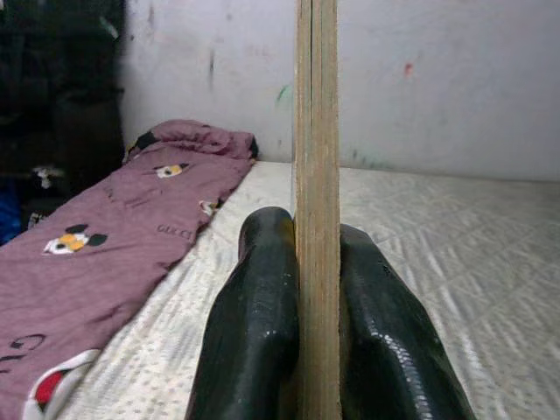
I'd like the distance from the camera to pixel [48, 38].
I'd say 100.9cm.
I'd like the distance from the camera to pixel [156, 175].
I'd say 118.9cm.
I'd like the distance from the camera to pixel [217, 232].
I'd say 92.3cm.
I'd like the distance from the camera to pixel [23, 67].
I'd say 103.1cm.
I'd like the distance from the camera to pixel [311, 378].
I'd say 6.5cm.
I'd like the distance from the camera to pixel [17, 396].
I'd say 46.3cm.
